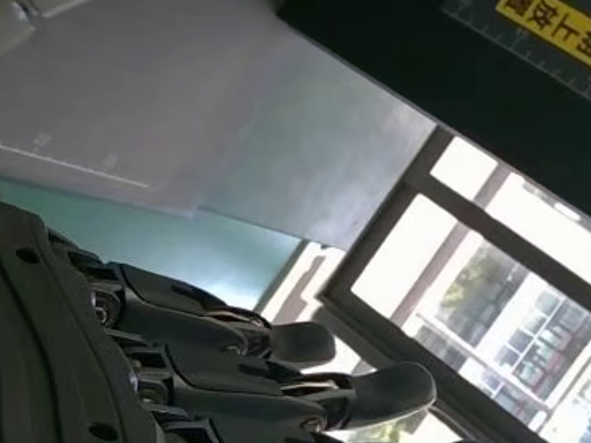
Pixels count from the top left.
Looking at this photo, is the spot at pixel <567, 81> farther from the camera than the spot at pixel <310, 8>? Reply YES or NO. NO
Given the spot at pixel <520, 141> and the spot at pixel <381, 353>, return the one closer to the camera. It looks like the spot at pixel <520, 141> is nearer.
Estimate the camera's range to the spot at pixel <522, 12>. 37.1 cm or so.
depth of the spot at pixel <509, 4> 37.5 cm from the camera.
Please tell me the depth of the spot at pixel <433, 31> as seen from the camera. About 39.3 cm.
So how far is the spot at pixel <310, 8> from the spot at pixel <509, 4>? I get 12.0 cm.
